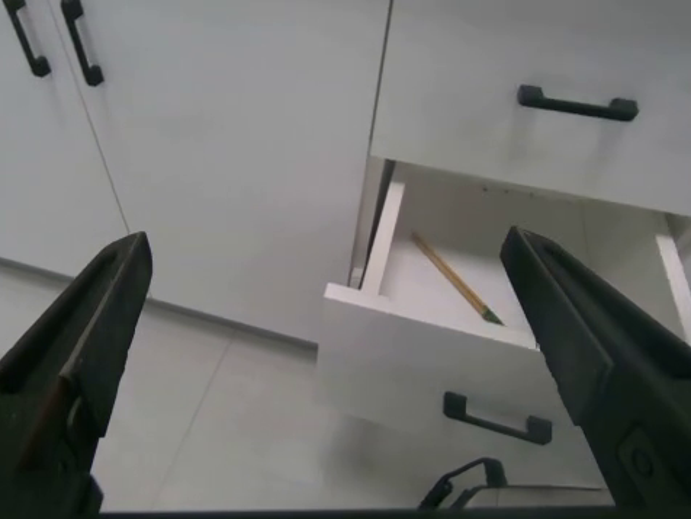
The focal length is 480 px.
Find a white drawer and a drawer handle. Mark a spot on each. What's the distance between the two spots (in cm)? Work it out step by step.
White drawer: at (410, 348), depth ≈ 45.1 cm
Drawer handle: at (620, 111), depth ≈ 43.7 cm
Offset in the image plane ≈ 29.1 cm
Depth offset = 45.1 - 43.7 = 1.4 cm
Straight-line distance = sqrt(offset in the image plane^2 + depth offset^2) = sqrt(29.1^2 + 1.4^2) = 29.1 cm
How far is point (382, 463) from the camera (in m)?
0.87
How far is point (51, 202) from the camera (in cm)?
83.4
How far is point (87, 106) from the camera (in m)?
0.65
